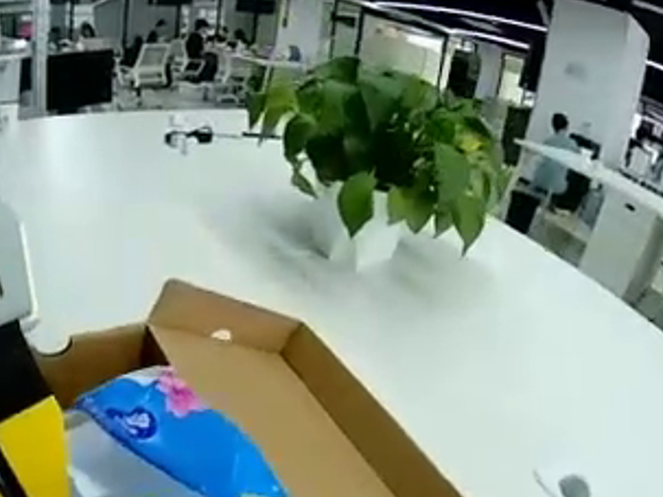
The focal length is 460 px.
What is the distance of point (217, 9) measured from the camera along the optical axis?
609.4cm

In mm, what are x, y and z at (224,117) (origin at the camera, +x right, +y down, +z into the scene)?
(-362, -471, 1558)

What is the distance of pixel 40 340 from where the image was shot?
0.396 m

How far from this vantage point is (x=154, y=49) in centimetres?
498.8

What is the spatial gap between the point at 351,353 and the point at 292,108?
13.20 inches

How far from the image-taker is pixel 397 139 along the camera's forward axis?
0.560 metres

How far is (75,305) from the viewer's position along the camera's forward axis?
46.2 centimetres

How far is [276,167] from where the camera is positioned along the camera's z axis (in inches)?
42.49

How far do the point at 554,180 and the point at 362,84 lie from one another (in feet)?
13.900

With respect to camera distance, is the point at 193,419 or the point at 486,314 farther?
the point at 486,314

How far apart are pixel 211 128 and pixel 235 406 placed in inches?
42.98

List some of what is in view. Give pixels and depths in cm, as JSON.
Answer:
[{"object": "potted green plant", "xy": [394, 149], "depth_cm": 56.6}, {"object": "socket strip", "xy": [576, 491], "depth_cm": 36.8}, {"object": "soft blue packet", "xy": [176, 436], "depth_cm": 13.7}, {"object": "open brown cardboard shoe box", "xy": [384, 458], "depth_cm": 33.5}]

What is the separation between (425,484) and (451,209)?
374mm

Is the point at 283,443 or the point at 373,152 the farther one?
the point at 373,152

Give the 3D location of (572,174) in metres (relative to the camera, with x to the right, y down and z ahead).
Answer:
(2.435, -0.777, 4.141)

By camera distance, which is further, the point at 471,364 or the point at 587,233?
the point at 587,233

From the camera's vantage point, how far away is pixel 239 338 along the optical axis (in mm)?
394

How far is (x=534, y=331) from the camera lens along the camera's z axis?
24.78 inches
